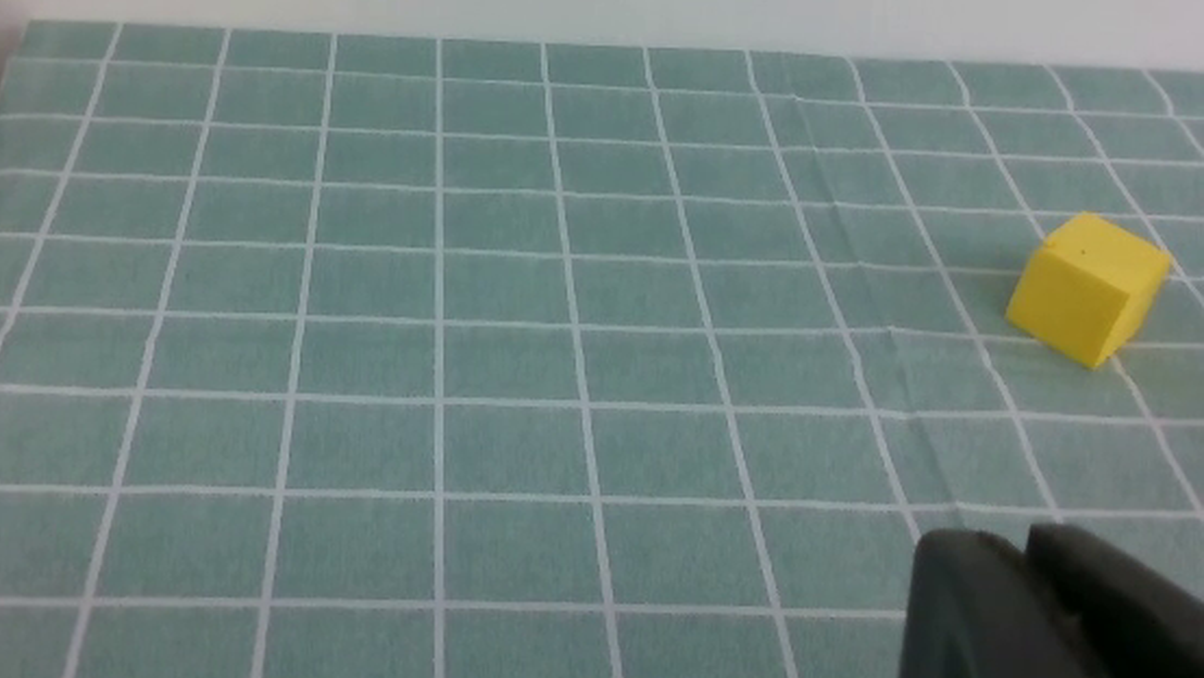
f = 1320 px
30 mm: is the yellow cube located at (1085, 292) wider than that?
Yes

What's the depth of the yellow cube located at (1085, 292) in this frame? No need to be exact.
About 464 mm

